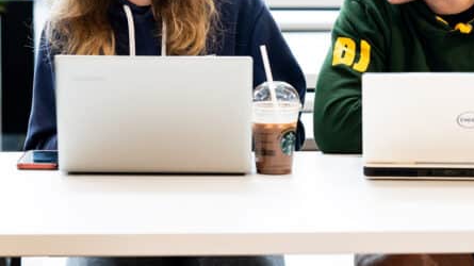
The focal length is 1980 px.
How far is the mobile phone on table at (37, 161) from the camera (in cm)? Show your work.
Opposite edges: (17, 162), (57, 162)
True size ≈ 6.5 cm
Size in pixels = 57 - 17 = 40 px
Distance = focal length × true size / size in pixels = 1980 × 6.5 / 40 = 321.8 cm
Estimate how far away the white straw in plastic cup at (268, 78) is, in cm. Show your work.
Opposite edges: (262, 45), (275, 104)
True size ≈ 9.6 cm
Size in pixels = √((275 - 262)² + (104 - 45)²) = 60 px
Distance = focal length × true size / size in pixels = 1980 × 9.6 / 60 = 316.8 cm
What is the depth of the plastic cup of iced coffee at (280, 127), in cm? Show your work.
Opposite edges: (276, 81), (276, 174)
True size ≈ 14.6 cm
Size in pixels = 174 - 81 = 93 px
Distance = focal length × true size / size in pixels = 1980 × 14.6 / 93 = 310.8 cm
